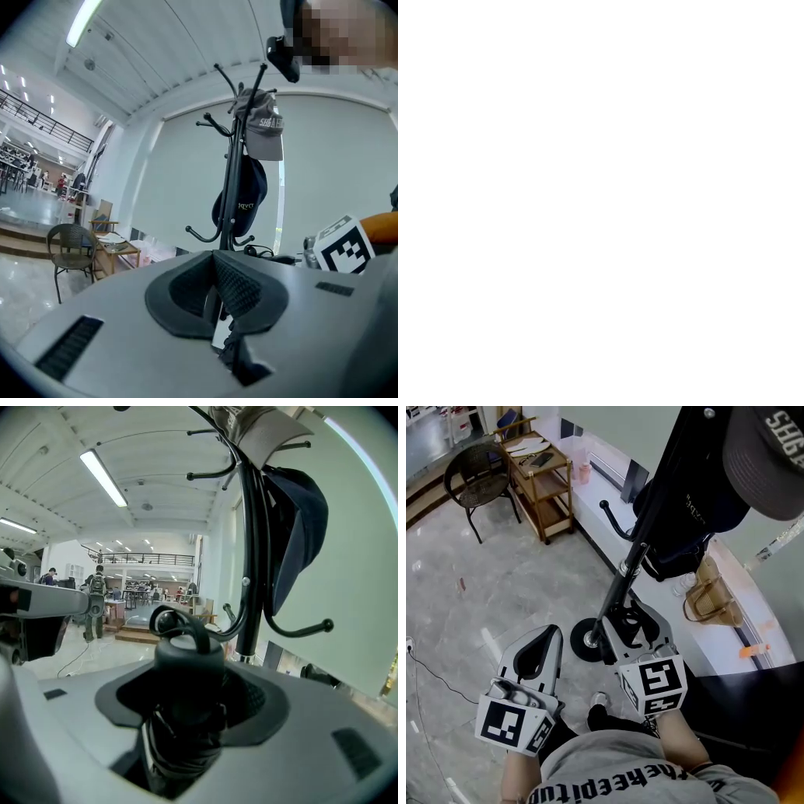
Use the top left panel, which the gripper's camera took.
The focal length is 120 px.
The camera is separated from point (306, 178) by 0.67 m.
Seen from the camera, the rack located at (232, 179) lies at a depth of 0.32 m.
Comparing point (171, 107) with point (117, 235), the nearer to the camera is point (117, 235).
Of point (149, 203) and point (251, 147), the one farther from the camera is point (149, 203).
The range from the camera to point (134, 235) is 1.55 m.
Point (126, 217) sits 1.48 m from the camera.
